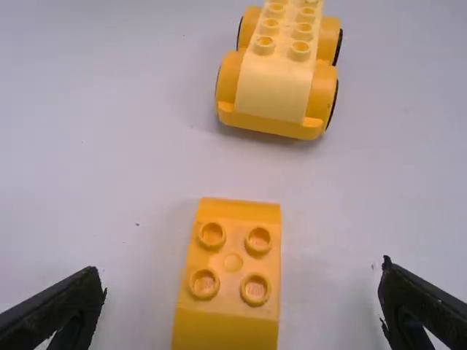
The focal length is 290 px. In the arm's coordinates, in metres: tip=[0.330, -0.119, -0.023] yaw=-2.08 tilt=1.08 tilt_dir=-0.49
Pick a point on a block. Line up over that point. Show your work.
Block: pixel (233, 266)
Spot straight below the gripper: (241, 281)
Gap right in the picture ≈ -0.002 m
Gap up in the picture ≈ 0.002 m
Picture right, in the arm's axes = (cos(yaw), sin(yaw)) = (cos(-2.08), sin(-2.08)) = (-0.487, -0.873)
Picture up, in the arm's axes = (-sin(yaw), cos(yaw)) = (0.873, -0.487)
Move = gap right × picture right + gap up × picture up = -0.002 × (-0.487, -0.873) + 0.002 × (0.873, -0.487) = (0.003, 0.001) m
Goal = tip + move = (0.330, -0.119) + (0.003, 0.001) = (0.333, -0.118) m
Distance to move = √(0.003² + 0.001²) = 0.003 m
Lined up to begin with (within 0.02 m)? 0.003 < 0.02, so yes
